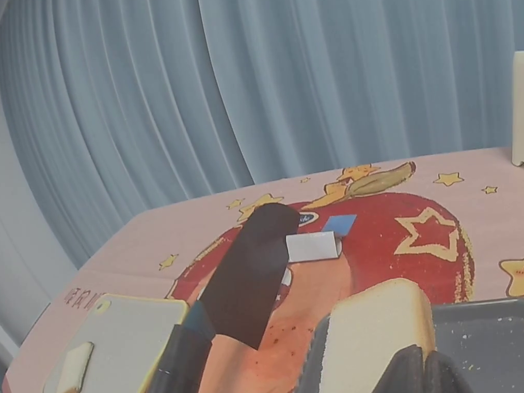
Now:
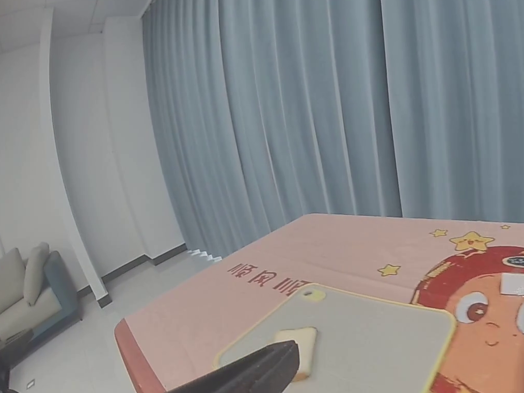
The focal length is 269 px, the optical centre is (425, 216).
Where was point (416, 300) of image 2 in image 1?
[171, 292]
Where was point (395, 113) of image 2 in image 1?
[221, 77]
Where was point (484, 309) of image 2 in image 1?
hidden
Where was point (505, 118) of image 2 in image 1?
[335, 57]
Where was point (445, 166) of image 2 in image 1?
[285, 123]
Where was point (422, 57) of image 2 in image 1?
[240, 9]
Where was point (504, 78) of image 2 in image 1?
[327, 13]
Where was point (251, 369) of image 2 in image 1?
on the gripper
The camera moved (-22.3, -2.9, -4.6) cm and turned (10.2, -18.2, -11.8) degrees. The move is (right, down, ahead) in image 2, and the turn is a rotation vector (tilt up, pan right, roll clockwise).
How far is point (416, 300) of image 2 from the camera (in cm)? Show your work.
Same point in image 1: (171, 292)
Lens distortion: too large to triangulate
Depth ≈ 35.5 cm
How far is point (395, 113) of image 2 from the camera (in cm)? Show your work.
Same point in image 1: (221, 77)
Lens distortion: too large to triangulate
Depth ≈ 104.8 cm
